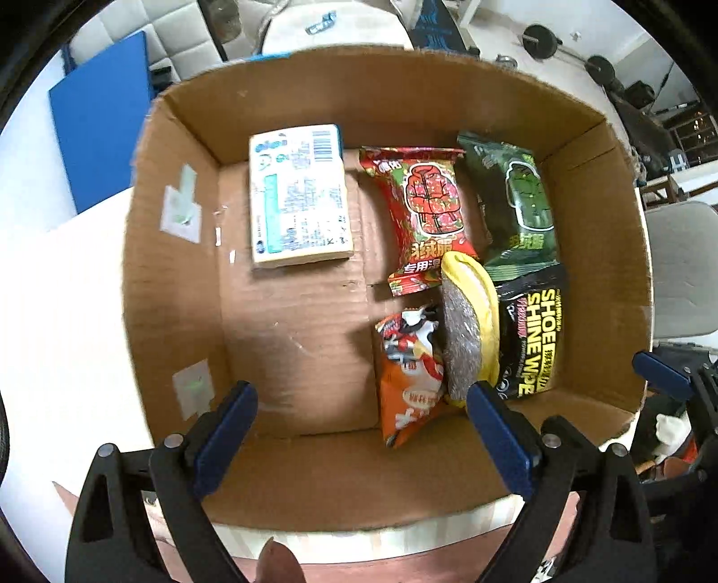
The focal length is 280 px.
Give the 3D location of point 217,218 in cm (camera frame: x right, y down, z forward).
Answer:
(-11.2, -6.7, 18.8)

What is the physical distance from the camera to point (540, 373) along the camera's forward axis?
18.9 centimetres

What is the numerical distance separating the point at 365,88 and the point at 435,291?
15.2 centimetres

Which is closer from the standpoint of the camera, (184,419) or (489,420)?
(489,420)

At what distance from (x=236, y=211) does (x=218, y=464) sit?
18.1cm

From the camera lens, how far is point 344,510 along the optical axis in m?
0.113

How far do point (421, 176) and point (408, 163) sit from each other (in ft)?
0.043

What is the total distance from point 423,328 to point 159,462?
0.152 metres

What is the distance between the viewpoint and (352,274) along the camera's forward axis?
0.655ft

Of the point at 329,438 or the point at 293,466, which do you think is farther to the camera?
the point at 329,438

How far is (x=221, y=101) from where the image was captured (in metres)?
0.115

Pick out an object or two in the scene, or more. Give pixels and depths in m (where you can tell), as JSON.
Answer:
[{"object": "open cardboard box", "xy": [178, 277], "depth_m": 0.139}, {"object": "white desk", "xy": [59, 314]}]

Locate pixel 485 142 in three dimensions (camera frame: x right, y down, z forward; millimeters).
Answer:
(96, -126, 173)

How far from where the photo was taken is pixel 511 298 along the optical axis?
17.5cm

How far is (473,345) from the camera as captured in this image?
0.150 m

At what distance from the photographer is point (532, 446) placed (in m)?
0.061

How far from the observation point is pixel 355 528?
10.0cm

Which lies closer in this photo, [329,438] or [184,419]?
[184,419]
